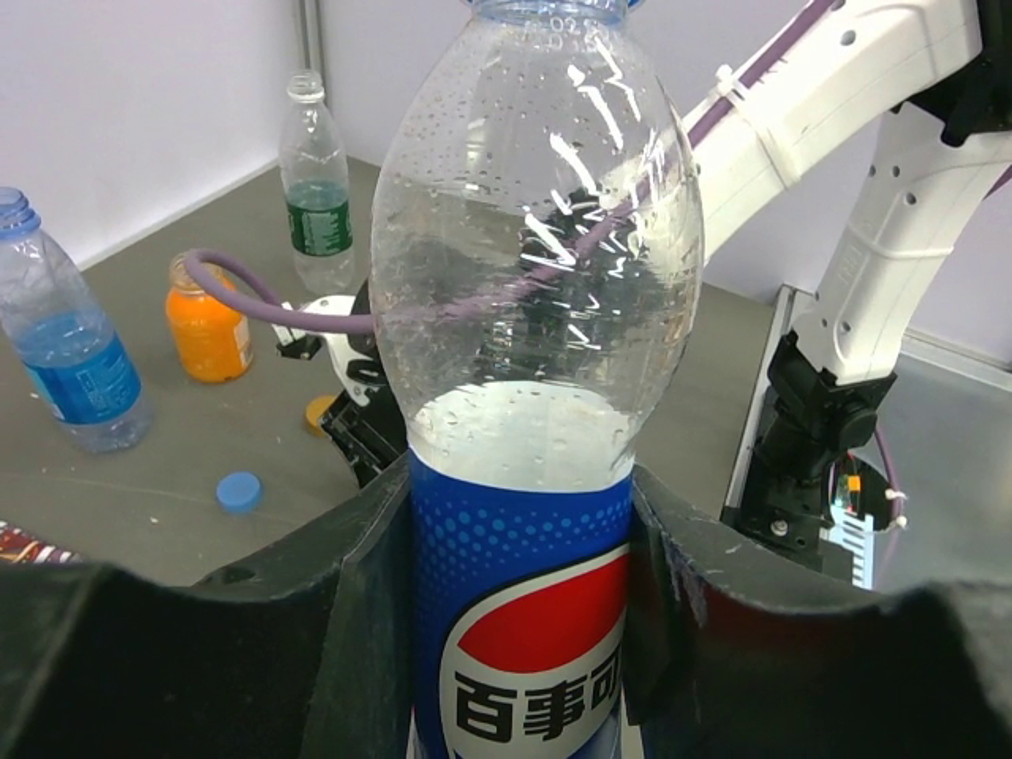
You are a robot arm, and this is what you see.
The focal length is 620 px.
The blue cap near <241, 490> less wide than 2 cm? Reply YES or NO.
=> NO
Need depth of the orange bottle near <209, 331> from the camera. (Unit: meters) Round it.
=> 0.53 m
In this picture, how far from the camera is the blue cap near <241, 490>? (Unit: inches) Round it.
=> 19 in
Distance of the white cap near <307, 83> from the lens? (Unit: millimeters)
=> 545 mm
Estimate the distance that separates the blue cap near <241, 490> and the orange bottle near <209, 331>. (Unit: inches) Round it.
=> 6 in
